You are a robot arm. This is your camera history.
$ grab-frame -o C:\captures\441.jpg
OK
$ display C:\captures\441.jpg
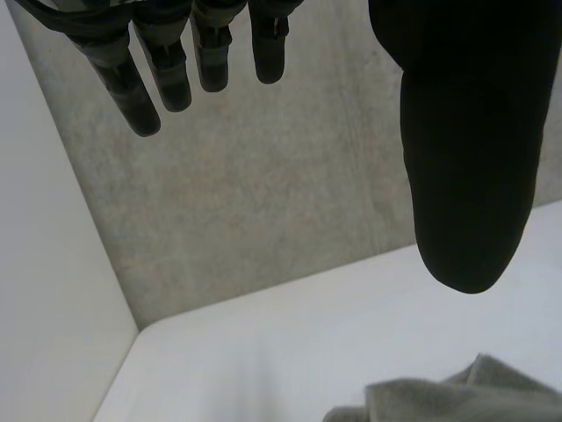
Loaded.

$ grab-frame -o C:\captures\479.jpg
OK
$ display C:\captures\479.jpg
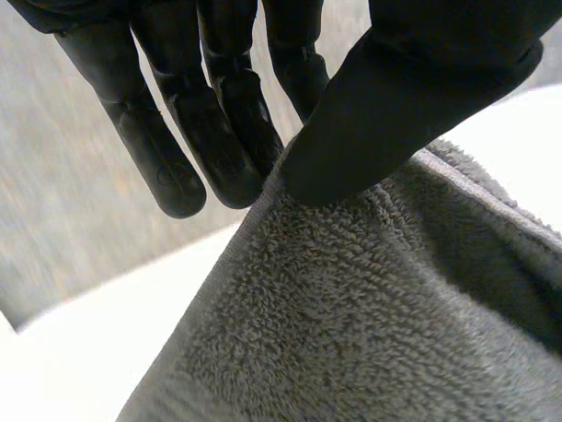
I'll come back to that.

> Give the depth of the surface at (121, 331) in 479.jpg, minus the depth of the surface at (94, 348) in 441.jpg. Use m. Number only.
-0.118
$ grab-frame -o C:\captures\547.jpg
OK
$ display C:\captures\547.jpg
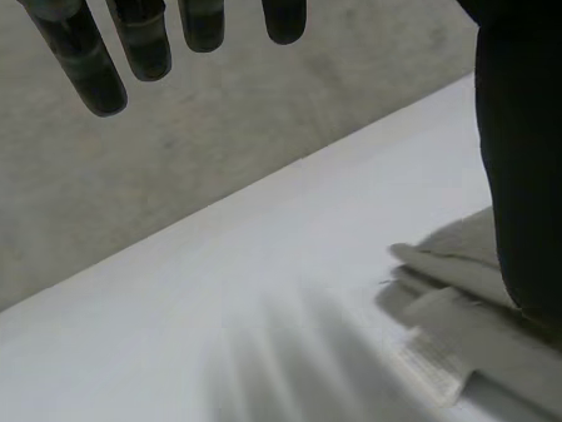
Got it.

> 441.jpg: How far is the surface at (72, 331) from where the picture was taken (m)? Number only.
0.530
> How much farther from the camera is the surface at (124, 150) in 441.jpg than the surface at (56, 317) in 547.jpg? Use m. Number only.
0.134
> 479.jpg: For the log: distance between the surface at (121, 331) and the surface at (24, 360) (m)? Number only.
0.144
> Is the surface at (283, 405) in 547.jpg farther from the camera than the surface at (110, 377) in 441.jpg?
no
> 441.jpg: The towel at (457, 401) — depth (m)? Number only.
0.370
